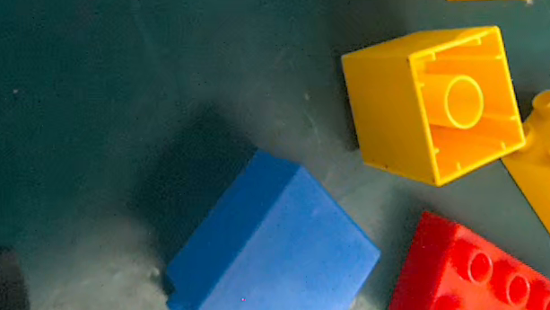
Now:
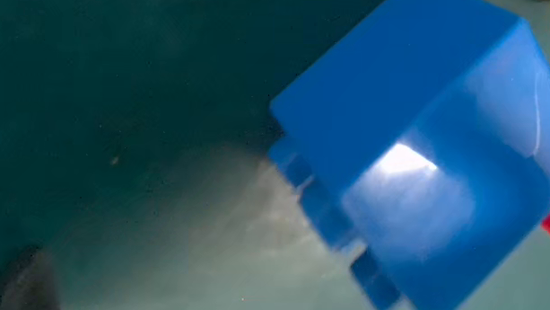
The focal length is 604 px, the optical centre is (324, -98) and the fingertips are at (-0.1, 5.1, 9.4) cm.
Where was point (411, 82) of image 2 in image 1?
[238, 231]
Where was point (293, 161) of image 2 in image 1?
[182, 309]
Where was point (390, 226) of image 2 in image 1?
out of view
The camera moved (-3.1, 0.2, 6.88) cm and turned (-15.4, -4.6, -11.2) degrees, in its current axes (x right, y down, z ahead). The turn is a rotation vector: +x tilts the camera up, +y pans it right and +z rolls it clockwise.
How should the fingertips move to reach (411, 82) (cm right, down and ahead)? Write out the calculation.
Match in image 1: (238, 231)
Lens distortion: small
Corrected for the turn = (238, 231) rotated by (15.4, 4.6, 11.2) degrees = (252, 27)
Parallax in x = 252 − 411 = -159 px
Pixels from centre = 252 − 324 = -72 px
Depth = (focal length × move right − pixels from centre × move ahead) / parallax = (604 × (-3.1) − (-72) × 6.88) / (-159) = (-1872.4 − (-495.36)) / (-159) = -1377.04 / (-159) = 8.7 cm
Right of the camera ≈ 1.3 cm
Down from the camera ≈ 2.4 cm
Offset = (right, down, depth) − fingertips = (1.3, 2.4, 8.7) − (-0.1, 5.1, 9.4) = (1.4, -2.7, -0.7) cm
Between the fingers? no
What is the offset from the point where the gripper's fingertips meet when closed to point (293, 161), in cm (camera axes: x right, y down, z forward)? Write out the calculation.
Match in image 1: (182, 309)
Lens distortion: small
Corrected for the turn = (182, 309) rotated by (15.4, 4.6, 11.2) degrees = (195, 76)
Parallax in x = 195 − 293 = -98 px
Pixels from centre = 195 − 324 = -129 px
Depth = (focal length × move right − pixels from centre × move ahead) / parallax = (604 × (-3.1) − (-129) × 6.88) / (-98) = (-1872.4 − (-887.52)) / (-98) = -984.88 / (-98) = 10.0 cm
Right of the camera ≈ -0.5 cm
Down from the camera ≈ 4.0 cm
Offset = (right, down, depth) − fingertips = (-0.5, 4.0, 10.0) − (-0.1, 5.1, 9.4) = (-0.4, -1.1, 0.6) cm
Between the fingers? maybe
